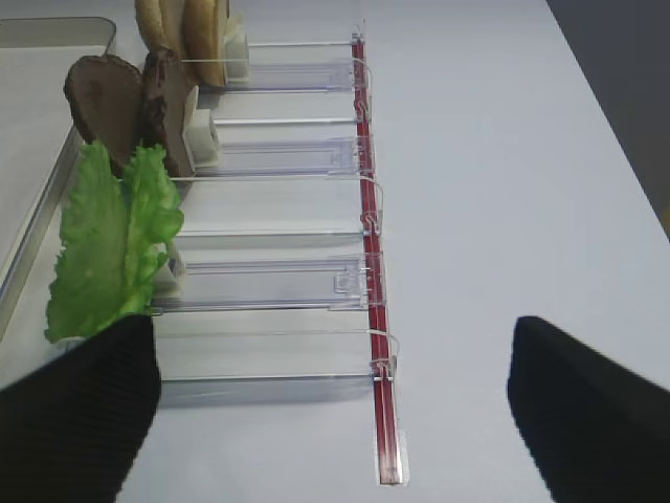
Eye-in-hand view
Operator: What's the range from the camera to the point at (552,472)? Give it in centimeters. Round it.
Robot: From the viewpoint of this photo, the point at (552,472) is 10 centimeters away.
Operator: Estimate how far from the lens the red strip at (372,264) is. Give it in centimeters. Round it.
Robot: The camera sees the red strip at (372,264) at a depth of 34 centimeters.
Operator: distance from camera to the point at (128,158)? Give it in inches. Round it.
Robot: From the lens, the point at (128,158) is about 13 inches away.
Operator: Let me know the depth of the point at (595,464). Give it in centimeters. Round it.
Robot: In camera coordinates, the point at (595,464) has a depth of 9 centimeters.
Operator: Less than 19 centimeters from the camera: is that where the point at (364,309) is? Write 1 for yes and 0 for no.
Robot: 0
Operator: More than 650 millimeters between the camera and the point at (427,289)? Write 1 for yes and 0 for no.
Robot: 0
